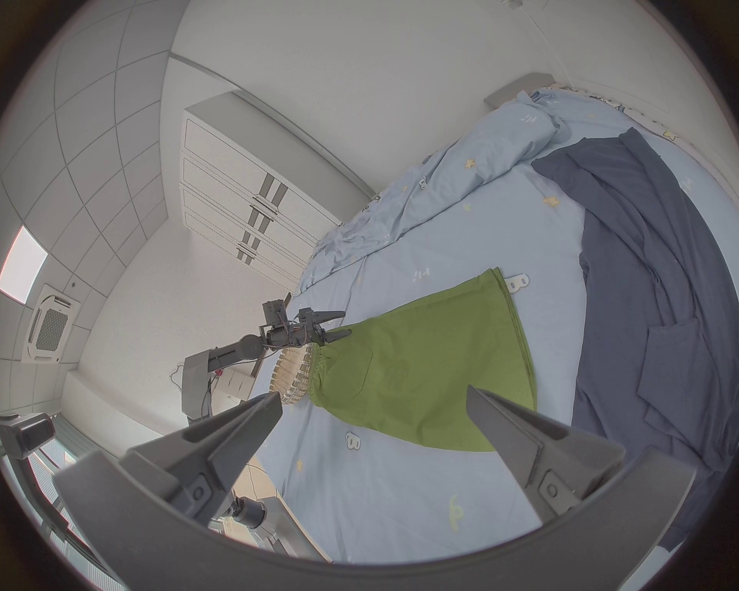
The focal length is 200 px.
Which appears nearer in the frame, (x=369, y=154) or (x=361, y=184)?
(x=369, y=154)

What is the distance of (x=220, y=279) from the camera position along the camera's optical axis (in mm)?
2995

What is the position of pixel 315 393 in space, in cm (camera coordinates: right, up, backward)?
(-13.7, -24.6, -46.4)

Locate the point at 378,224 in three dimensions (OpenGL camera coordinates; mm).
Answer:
(34, 274, -746)

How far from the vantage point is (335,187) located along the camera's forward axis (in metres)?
1.472

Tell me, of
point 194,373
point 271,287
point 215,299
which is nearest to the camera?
point 194,373

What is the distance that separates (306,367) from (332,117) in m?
1.662

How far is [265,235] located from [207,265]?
7.115 feet

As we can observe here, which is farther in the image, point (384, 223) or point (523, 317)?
point (384, 223)

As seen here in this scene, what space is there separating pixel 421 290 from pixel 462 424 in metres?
0.297

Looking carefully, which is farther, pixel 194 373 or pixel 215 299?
pixel 215 299

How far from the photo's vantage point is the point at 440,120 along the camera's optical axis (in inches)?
40.62

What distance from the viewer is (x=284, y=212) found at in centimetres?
145.0

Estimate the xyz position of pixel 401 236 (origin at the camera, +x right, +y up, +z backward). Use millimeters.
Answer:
(112, 202, -669)

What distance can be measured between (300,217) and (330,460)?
1540mm

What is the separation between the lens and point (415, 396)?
11.19 inches

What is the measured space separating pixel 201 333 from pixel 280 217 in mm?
2643

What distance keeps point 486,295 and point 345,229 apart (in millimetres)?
950

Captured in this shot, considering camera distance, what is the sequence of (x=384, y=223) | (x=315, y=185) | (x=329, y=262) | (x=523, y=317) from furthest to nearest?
(x=315, y=185)
(x=329, y=262)
(x=384, y=223)
(x=523, y=317)

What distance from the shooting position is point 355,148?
4.479ft

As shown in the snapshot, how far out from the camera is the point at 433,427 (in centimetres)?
23.8

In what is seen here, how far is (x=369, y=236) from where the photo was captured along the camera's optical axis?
30.95 inches

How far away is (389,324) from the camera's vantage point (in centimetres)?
43.4
